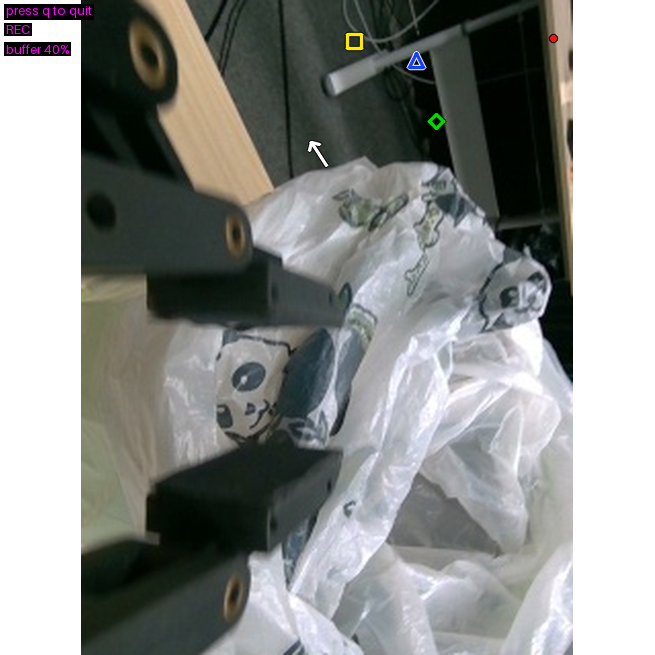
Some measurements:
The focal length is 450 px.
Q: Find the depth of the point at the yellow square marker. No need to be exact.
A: 175 centimeters.
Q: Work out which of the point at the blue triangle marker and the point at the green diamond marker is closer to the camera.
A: The point at the blue triangle marker.
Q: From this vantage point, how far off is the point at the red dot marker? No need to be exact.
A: 121 centimeters.
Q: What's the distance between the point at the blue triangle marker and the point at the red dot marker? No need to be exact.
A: 73 centimeters.
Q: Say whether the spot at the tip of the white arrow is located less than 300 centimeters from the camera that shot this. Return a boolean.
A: True
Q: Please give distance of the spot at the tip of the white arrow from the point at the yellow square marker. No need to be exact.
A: 53 centimeters.
